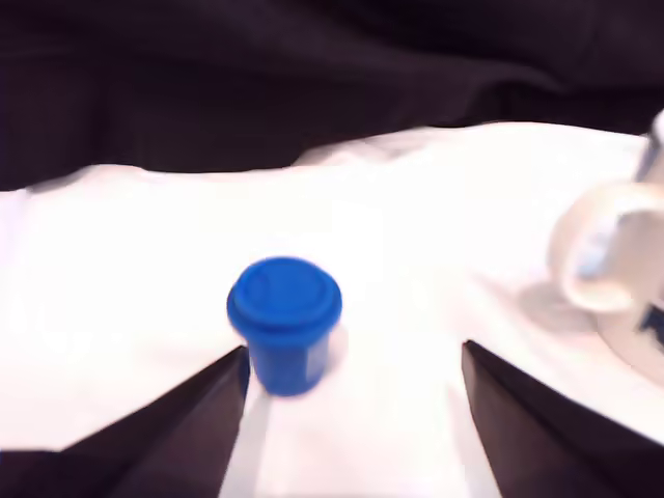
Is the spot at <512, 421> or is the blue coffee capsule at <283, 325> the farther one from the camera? The blue coffee capsule at <283, 325> is the more distant one.
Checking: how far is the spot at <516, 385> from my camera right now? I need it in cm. Its depth is about 10.1 cm.
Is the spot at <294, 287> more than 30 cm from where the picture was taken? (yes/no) no
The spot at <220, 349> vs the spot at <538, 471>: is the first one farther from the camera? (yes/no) yes
